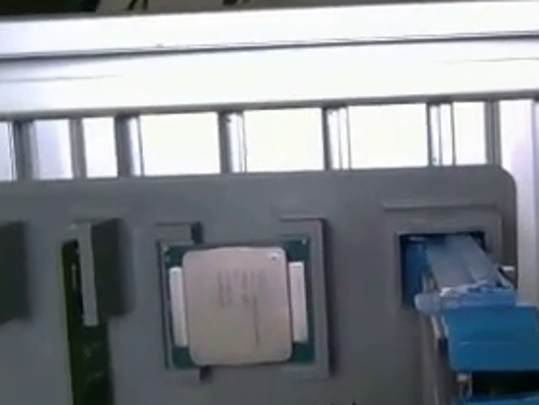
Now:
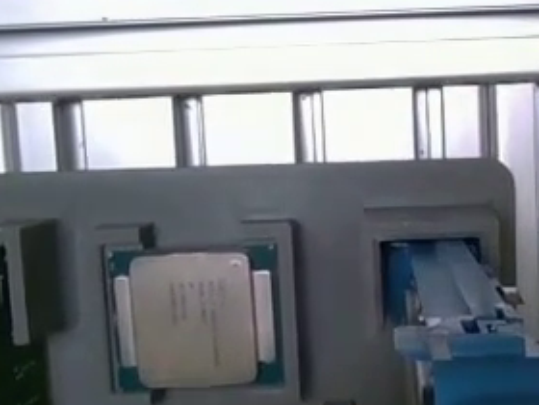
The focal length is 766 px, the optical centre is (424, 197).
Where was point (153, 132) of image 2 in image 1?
[200, 142]
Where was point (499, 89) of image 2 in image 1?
[502, 105]
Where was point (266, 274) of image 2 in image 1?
[300, 266]
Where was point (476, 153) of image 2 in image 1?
[482, 160]
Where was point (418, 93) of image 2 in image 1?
[431, 108]
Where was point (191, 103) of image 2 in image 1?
[233, 117]
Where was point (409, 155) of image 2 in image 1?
[423, 162]
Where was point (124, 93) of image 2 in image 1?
[175, 109]
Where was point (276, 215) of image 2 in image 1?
[308, 214]
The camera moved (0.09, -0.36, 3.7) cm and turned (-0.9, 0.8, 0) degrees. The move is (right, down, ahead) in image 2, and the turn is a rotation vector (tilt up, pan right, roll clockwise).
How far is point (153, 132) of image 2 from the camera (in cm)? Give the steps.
Same point in image 1: (200, 142)
Lens distortion: small
Without the rotation = (200, 142) rotated by (0.9, -0.8, 0) degrees = (188, 130)
Shift in x = 188 - 153 = 35 px
Pixels from centre = 188 - 424 = -236 px
Depth = (focal length * move right - pixels from centre * move ahead) / shift = (766 * 0.09 - (-236) * 3.7) / 35 = (68.94 - (-873.2)) / 35 = 942.14 / 35 = 26.9 cm
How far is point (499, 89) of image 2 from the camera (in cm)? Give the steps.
Same point in image 1: (502, 105)
Lens distortion: small
Without the rotation = (502, 105) rotated by (0.9, -0.8, 0) degrees = (491, 93)
Shift in x = 491 - 499 = -8 px, too small to triangulate
Estimated depth: about 26.4 cm
